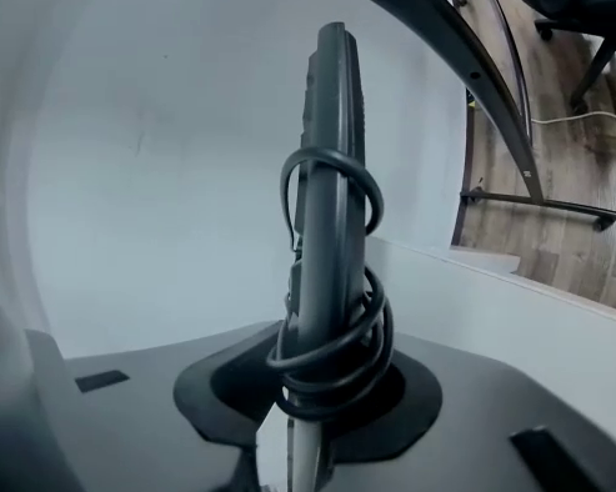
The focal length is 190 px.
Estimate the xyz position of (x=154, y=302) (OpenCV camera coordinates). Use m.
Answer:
(-0.310, 0.121, 0.322)

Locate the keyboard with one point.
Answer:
[327,131]

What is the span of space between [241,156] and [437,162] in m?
0.556

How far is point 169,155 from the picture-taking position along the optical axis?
0.865ft

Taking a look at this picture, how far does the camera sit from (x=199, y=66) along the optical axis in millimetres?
225

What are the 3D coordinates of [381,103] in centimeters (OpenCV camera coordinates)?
(17.7, -34.3, 36.1)

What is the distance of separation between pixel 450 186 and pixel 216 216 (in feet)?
2.278

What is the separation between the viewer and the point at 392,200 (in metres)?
0.454

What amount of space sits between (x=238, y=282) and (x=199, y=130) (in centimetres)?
30.1

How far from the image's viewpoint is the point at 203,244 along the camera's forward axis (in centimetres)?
33.3

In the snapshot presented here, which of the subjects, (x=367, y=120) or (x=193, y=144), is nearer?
(x=193, y=144)

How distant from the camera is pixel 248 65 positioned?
254 millimetres

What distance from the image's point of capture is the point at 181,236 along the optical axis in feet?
1.029

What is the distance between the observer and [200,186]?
0.990 feet

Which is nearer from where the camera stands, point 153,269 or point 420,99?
point 153,269

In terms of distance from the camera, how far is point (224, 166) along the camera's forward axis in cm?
30.7

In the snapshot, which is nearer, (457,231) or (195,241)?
(195,241)

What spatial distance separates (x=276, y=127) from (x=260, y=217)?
17.7 cm
